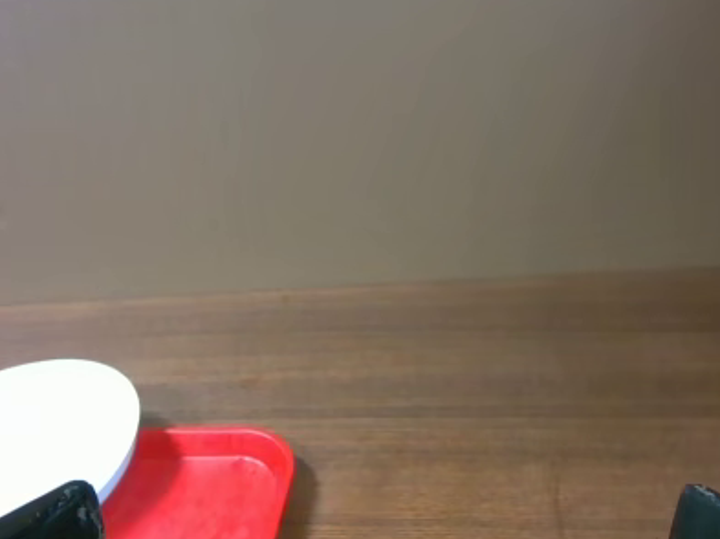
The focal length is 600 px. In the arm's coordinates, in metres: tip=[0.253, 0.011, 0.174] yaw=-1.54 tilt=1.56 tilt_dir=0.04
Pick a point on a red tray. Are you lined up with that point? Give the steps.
Red tray: at (195, 506)
Spot straight below the gripper: below the picture
Error right in the picture: about -0.131 m
Error up in the picture: about 0.194 m
Picture right, in the arm's axes = (cos(yaw), sin(yaw)) = (cos(-1.54), sin(-1.54)) = (0.031, -1.000)
Picture up, in the arm's axes = (-sin(yaw), cos(yaw)) = (1.000, 0.031)
Move = error right * picture right + error up * picture up = -0.131 * (0.031, -1.000) + 0.194 * (1.000, 0.031) = (0.190, 0.137) m
Goal = tip + move = (0.253, 0.011) + (0.190, 0.137) = (0.443, 0.148) m
Distance to move = sqrt(0.190^2 + 0.137^2) = 0.234 m
Lined up (within 0.02 m)? 0.234 >= 0.02, so no
